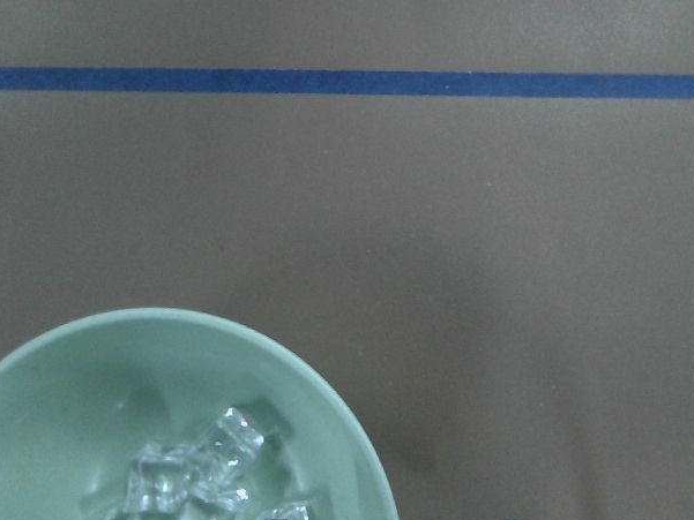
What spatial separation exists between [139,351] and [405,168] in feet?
0.376

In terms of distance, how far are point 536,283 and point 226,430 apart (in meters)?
0.123

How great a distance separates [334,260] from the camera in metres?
0.201

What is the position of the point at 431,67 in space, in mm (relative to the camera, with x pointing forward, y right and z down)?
(208, 33, -75)

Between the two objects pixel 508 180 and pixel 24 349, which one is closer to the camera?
pixel 24 349

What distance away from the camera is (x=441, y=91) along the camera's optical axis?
0.677 feet

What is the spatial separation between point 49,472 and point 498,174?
18.9cm

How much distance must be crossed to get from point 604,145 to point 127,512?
21.8cm

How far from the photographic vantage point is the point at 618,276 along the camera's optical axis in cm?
19.4

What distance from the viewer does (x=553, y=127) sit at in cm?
20.2

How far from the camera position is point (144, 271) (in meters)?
0.204

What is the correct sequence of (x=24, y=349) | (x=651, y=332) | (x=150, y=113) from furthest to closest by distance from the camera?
(x=150, y=113), (x=651, y=332), (x=24, y=349)

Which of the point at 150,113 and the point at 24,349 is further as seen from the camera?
the point at 150,113

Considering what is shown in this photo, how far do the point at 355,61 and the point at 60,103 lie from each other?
12.0 cm

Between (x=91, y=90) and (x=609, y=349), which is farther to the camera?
(x=91, y=90)

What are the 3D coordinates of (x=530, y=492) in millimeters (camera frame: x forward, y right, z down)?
(187, 64, 82)

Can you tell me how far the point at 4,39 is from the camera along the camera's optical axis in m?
0.220

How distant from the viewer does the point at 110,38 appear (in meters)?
0.217

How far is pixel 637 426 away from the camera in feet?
0.616

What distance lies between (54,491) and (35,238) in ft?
0.310

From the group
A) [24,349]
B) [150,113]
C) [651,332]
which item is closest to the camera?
[24,349]

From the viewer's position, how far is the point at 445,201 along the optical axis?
201 millimetres

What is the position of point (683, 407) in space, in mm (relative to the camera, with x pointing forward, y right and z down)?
(187, 118, 52)
